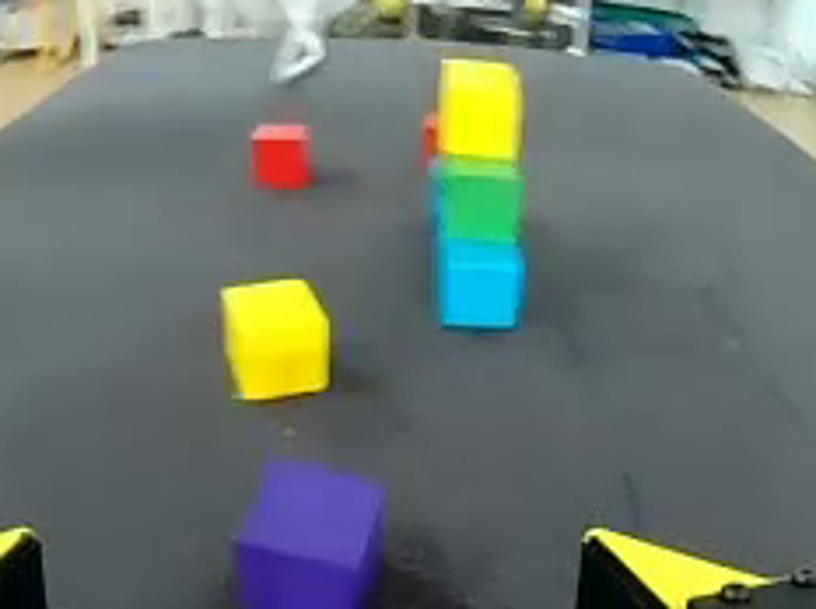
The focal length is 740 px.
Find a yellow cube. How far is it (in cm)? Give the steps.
Location: (271, 323)
Opposite edges: (269, 281), (285, 392)
Apparent span = sqrt((285 - 269)^2 + (392 - 281)^2) = 112 px
Actual span: about 4.0 cm
Depth = focal length * actual span / apparent span = 740 * 4.0 / 112 = 26.4 cm
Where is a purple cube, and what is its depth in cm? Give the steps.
Location: (309, 526)
Opposite edges: (241, 531), (375, 558)
Apparent span = sqrt((375 - 241)^2 + (558 - 531)^2) = 137 px
Actual span: about 3.2 cm
Depth = focal length * actual span / apparent span = 740 * 3.2 / 137 = 17.3 cm
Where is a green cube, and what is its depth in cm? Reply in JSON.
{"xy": [481, 194], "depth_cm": 29.8}
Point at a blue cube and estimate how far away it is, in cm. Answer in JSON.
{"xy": [481, 274], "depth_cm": 29.5}
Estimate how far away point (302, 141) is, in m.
0.426
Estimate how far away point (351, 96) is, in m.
0.616
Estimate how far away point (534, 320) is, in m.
0.312
